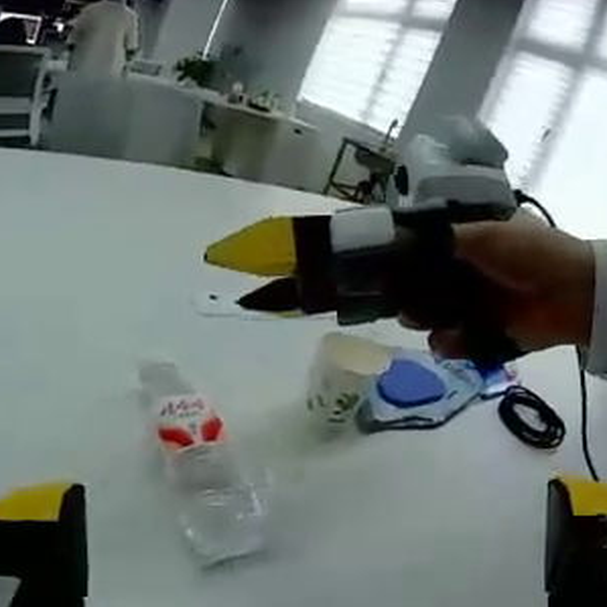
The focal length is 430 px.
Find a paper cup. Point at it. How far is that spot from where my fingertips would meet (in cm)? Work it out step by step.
Where the fingertips would meet: at (308, 465), depth ≈ 12.4 cm
Paper cup: at (348, 366), depth ≈ 36.8 cm
Ahead = object depth - fingertip depth = 36.8 - 12.4 = 24.4 cm
Right of the fingertips ≈ 3.0 cm
Down from the fingertips ≈ 0.7 cm
Total distance = √(ahead² + right² + down²) = √(24.4² + 3.0² + 0.7²) = 24.6 cm
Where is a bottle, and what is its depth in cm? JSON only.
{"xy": [220, 506], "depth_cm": 24.0}
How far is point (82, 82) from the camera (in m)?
0.89
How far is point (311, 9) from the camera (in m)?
4.37
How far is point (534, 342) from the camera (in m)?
0.22
